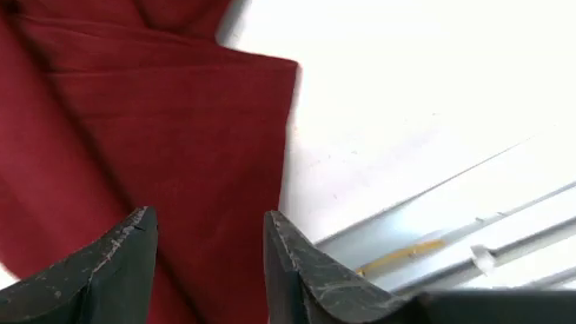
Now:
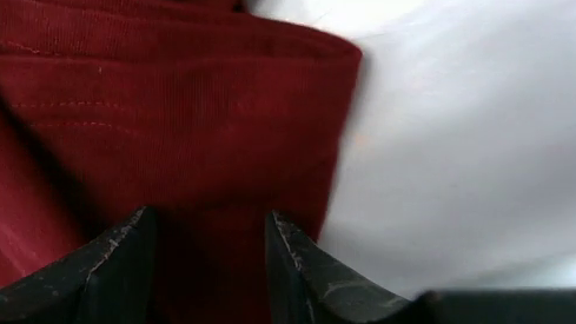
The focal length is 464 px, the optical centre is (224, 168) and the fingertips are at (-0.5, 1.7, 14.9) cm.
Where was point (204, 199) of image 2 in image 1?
[196, 176]
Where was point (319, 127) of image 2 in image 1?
[273, 117]
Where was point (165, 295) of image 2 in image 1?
[167, 254]
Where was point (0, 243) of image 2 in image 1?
[46, 220]
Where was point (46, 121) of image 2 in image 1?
[93, 118]
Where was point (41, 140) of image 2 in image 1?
[89, 132]
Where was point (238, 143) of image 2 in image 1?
[220, 132]
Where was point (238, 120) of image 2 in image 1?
[221, 112]
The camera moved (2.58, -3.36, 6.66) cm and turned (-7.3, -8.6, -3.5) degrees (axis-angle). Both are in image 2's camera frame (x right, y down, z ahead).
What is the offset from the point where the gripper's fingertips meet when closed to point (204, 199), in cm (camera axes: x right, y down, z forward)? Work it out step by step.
Match in image 1: (196, 176)
Lens distortion: small
Corrected for the turn = (196, 176) rotated by (7.3, 8.6, 3.5) degrees = (267, 117)
Shift in y = 117 − 199 = -82 px
Pixels from centre = 117 − 168 = -51 px
Depth = (focal length × move down − pixels from centre × move ahead) ÷ shift = (464 × (-3.36) − (-51) × 6.66) ÷ (-82) = (-1559.04 − (-339.66)) ÷ (-82) = -1219.38 ÷ (-82) = 14.9 cm
Right of the camera = (x − centre x) × depth ÷ focal length = (204 − 224) × 14.9 ÷ 464 = -0.6 cm
Down from the camera = (y − centre y) × depth ÷ focal length = (199 − 168) × 14.9 ÷ 464 = 1.0 cm
From the fingertips = (right, down, depth) − fingertips = (-0.6, 1.0, 14.9) − (-0.5, 1.7, 14.9) = (-0.1, -0.7, 0.0) cm
Would closing now pinch that exact spot? yes
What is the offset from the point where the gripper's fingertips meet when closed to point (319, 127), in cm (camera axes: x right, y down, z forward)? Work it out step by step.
Match in image 1: (273, 117)
Lens distortion: small
Corrected for the turn = (273, 117) rotated by (7.3, 8.6, 3.5) degrees = (352, 59)
Shift in y = 59 − 127 = -68 px
Pixels from centre = 59 − 168 = -109 px
Depth = (focal length × move down − pixels from centre × move ahead) ÷ shift = (464 × (-3.36) − (-109) × 6.66) ÷ (-68) = (-1559.04 − (-725.94)) ÷ (-68) = -833.1 ÷ (-68) = 12.3 cm
Right of the camera = (x − centre x) × depth ÷ focal length = (319 − 224) × 12.3 ÷ 464 = 2.5 cm
Down from the camera = (y − centre y) × depth ÷ focal length = (127 − 168) × 12.3 ÷ 464 = -1.1 cm
From the fingertips = (right, down, depth) − fingertips = (2.5, -1.1, 12.3) − (-0.5, 1.7, 14.9) = (3.0, -2.8, -2.6) cm
Would closing now pinch that exact spot? no
